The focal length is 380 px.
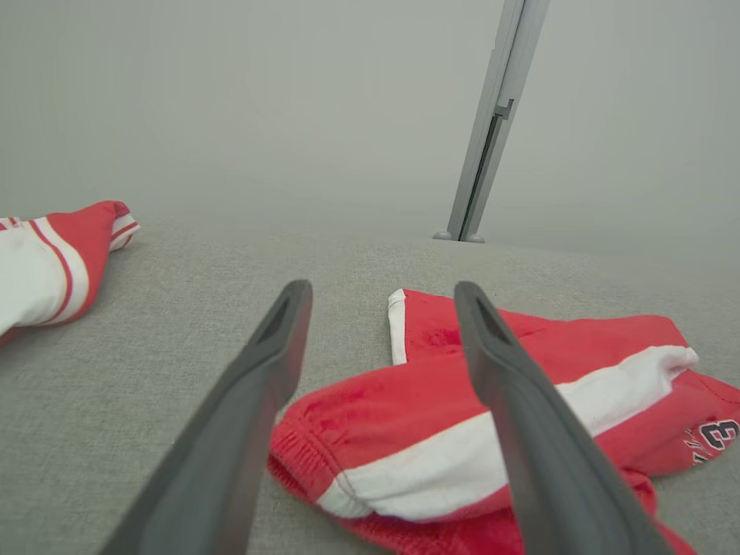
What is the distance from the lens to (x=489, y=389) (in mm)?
80

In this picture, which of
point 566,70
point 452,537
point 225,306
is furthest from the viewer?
point 566,70

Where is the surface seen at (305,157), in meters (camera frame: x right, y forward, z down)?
(-0.113, 0.673, -0.213)

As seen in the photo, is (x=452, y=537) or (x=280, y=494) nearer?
(x=452, y=537)

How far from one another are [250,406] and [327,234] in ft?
1.17

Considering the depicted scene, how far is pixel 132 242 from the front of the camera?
366 millimetres

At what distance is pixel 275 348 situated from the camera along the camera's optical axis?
0.265 feet

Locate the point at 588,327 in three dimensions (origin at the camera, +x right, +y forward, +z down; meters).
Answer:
(0.152, 0.253, 0.035)

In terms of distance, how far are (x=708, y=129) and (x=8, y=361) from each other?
983mm

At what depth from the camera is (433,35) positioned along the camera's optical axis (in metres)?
0.57

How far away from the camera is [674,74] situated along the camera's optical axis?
1.921 ft

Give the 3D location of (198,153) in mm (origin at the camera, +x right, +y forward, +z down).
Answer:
(-298, 671, -216)

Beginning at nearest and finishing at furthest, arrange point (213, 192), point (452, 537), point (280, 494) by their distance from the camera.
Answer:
point (452, 537), point (280, 494), point (213, 192)

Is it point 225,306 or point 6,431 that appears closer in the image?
point 6,431

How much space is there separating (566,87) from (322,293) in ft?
1.89

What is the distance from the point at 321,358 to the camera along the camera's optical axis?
10.01 inches

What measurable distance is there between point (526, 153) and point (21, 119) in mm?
875

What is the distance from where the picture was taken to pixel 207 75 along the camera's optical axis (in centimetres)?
60.3

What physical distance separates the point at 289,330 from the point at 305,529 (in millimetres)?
134

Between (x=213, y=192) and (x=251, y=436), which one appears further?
(x=213, y=192)

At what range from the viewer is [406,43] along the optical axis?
22.70 inches

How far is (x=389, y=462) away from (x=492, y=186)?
65.0 centimetres

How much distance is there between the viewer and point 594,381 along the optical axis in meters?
0.19
